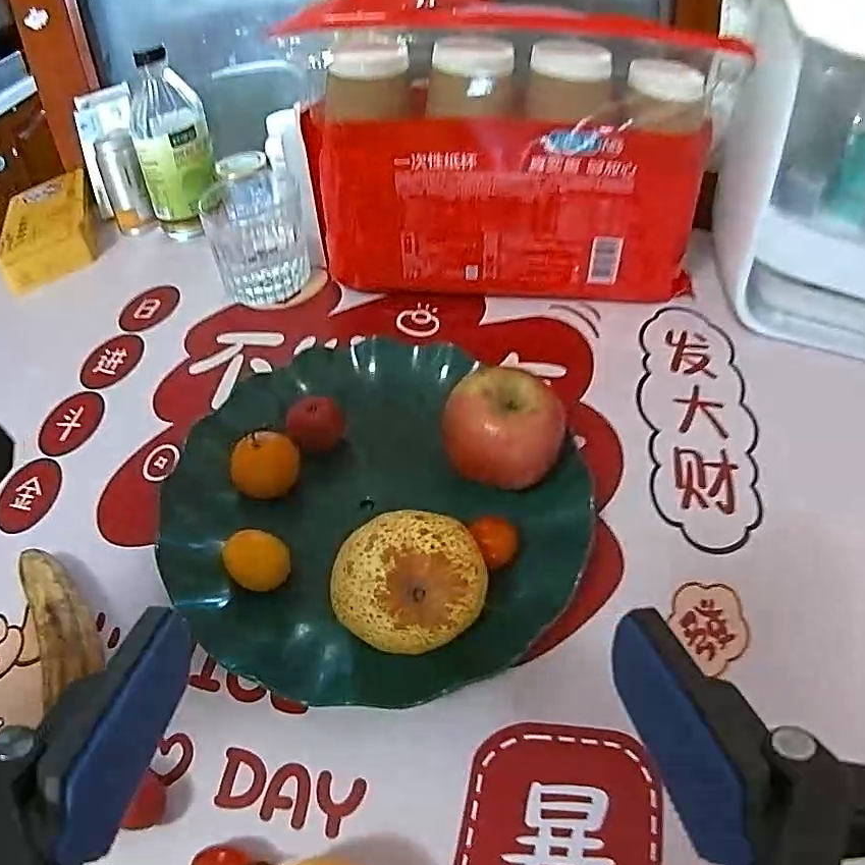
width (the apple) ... 0.067 metres
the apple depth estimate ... 0.317 metres
